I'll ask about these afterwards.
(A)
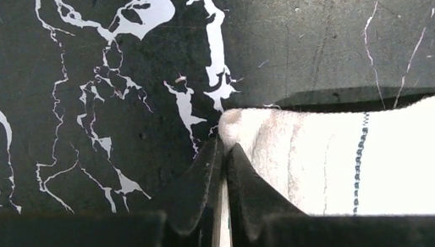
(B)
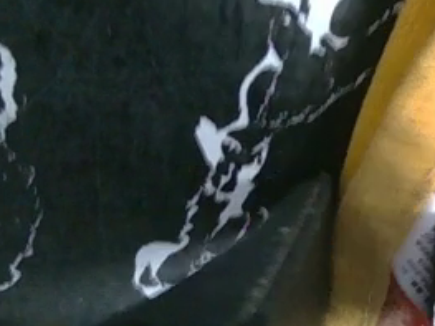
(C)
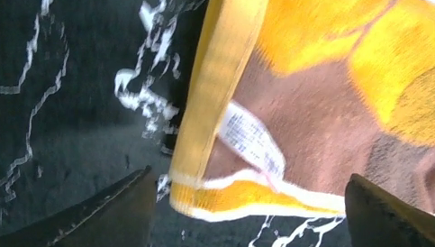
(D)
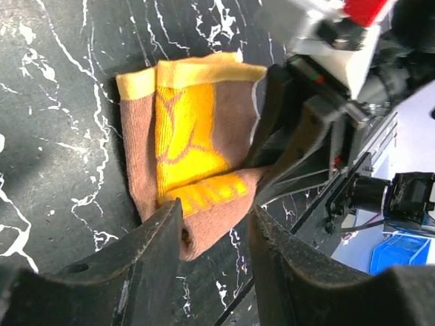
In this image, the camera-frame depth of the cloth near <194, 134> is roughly twenty-five centimetres.
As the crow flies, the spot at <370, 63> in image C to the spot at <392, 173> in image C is seven centimetres.
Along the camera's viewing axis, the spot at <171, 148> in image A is fifteen centimetres out.
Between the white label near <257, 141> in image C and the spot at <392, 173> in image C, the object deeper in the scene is the spot at <392, 173> in image C.
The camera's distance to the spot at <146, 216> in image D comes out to twenty-four centimetres.
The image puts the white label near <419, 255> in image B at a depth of thirteen centimetres.
